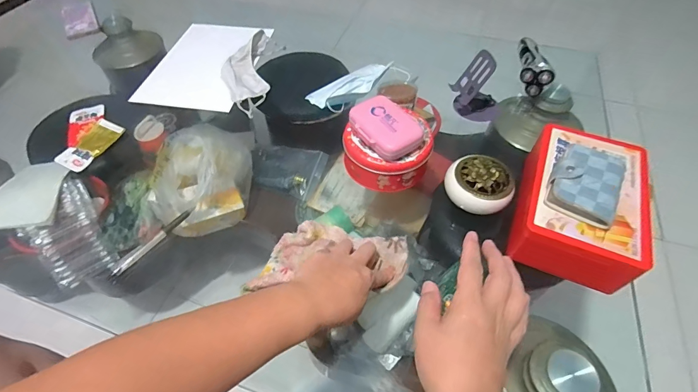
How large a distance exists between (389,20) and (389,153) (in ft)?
4.88

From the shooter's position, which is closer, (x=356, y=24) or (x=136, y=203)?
(x=136, y=203)

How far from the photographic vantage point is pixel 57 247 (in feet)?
2.04

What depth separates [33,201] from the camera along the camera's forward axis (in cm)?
66.6

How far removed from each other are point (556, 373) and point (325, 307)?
279 millimetres

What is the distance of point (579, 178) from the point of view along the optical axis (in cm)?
44.7

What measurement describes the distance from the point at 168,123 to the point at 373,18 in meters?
1.27

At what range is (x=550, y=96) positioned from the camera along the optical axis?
70.7 cm

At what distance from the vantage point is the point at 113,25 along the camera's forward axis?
0.86 m

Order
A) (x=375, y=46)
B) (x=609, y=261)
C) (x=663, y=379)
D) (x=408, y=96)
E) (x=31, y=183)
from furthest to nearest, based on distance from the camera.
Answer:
(x=375, y=46) → (x=663, y=379) → (x=31, y=183) → (x=408, y=96) → (x=609, y=261)

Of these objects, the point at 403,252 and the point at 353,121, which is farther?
the point at 353,121

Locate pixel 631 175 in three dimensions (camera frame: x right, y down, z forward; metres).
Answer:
(0.363, -0.027, 0.482)

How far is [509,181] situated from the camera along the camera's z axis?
1.667 ft

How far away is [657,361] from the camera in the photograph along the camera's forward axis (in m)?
0.89

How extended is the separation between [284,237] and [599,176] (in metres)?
0.40

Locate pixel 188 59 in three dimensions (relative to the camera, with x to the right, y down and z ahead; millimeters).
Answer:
(-355, -301, 773)

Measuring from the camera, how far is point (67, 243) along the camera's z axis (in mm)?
629

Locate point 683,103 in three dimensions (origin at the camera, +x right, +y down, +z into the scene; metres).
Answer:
(1.654, -0.459, 1.852)

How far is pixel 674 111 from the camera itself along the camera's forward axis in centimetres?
188.3

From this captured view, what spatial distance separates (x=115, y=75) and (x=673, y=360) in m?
1.53

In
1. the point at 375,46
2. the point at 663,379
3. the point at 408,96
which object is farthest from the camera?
the point at 375,46

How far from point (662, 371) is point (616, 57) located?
194.6 centimetres

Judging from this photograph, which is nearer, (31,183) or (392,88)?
(392,88)
